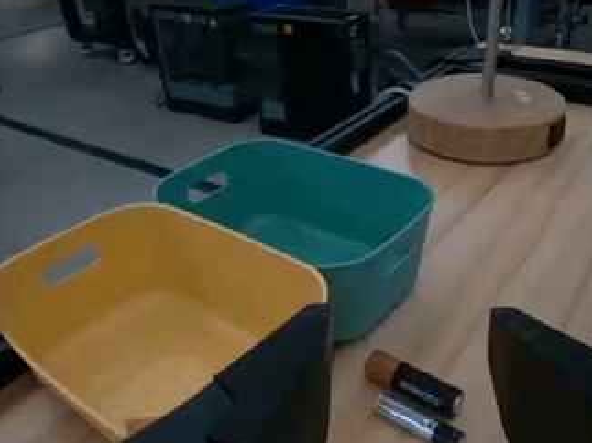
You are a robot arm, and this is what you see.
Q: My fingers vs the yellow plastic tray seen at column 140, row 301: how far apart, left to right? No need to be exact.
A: 14 cm to the left
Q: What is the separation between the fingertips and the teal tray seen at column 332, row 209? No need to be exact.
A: Approximately 29 cm
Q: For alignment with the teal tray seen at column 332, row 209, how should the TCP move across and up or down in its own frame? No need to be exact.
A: 3 cm to the left, 7 cm down
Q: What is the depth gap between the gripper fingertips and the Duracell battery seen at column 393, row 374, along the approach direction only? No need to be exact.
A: Approximately 15 cm
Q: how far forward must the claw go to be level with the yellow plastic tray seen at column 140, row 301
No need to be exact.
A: Approximately 21 cm
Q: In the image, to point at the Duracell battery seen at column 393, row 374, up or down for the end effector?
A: Down
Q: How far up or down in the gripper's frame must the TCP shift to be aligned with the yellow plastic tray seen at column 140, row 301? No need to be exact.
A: 10 cm down
